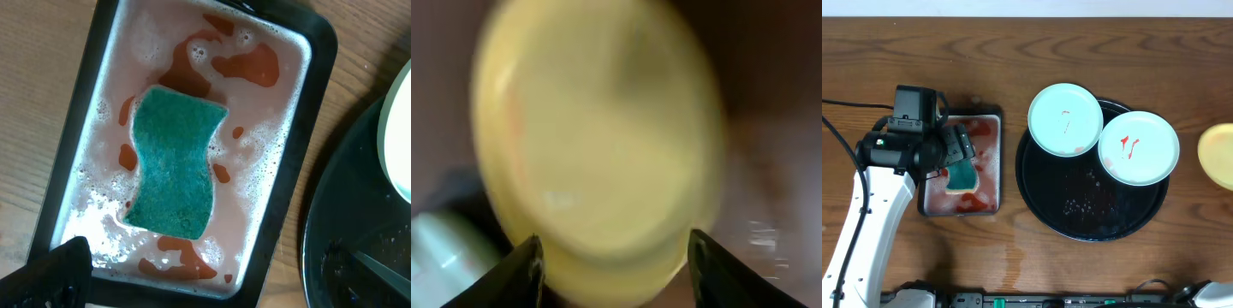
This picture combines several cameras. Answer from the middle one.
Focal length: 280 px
How far must the fingertips go to be at the yellow plate at x=594, y=154 (centimetres)? Just the number. 9.9
